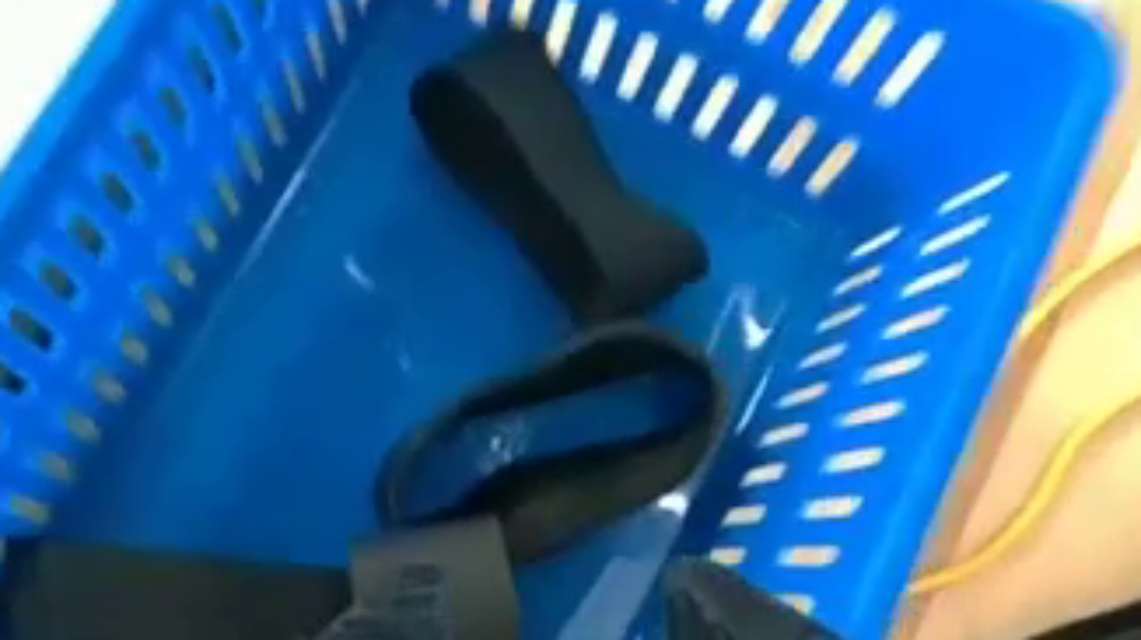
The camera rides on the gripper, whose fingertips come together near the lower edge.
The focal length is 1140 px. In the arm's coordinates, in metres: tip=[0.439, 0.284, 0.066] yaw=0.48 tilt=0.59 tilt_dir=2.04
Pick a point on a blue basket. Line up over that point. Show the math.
Blue basket: at (229, 288)
Going straight down, the gripper lands at: (546, 635)
Gap right in the image ≈ -0.048 m
Gap up in the image ≈ 0.057 m
Image right, in the arm's axes = (cos(yaw), sin(yaw)) = (cos(0.48), sin(0.48)) = (0.887, 0.462)
Image up, in the arm's axes = (-sin(yaw), cos(yaw)) = (-0.462, 0.887)
Move = gap right × image right + gap up × image up = -0.048 × (0.887, 0.462) + 0.057 × (-0.462, 0.887) = (-0.069, 0.028) m
Target = tip + move = (0.439, 0.284) + (-0.069, 0.028) = (0.370, 0.312) m
Distance to move = √((-0.069)² + 0.028²) = 0.074 m
Already lined up (within 0.02 m)? 0.074 ≥ 0.02, so no
